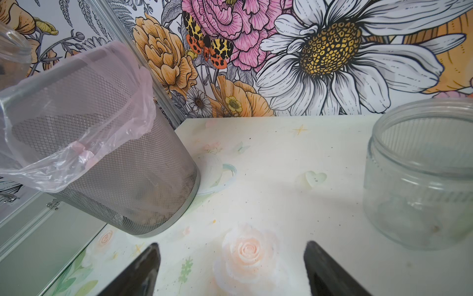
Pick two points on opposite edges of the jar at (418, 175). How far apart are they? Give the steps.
Actual span ≈ 14.8 cm
Opposite edges: (418, 101), (418, 249)
Span in pixels = 249 - 101 = 148 px
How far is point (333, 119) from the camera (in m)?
0.365
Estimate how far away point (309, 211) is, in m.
0.255
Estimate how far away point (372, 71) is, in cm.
29.6
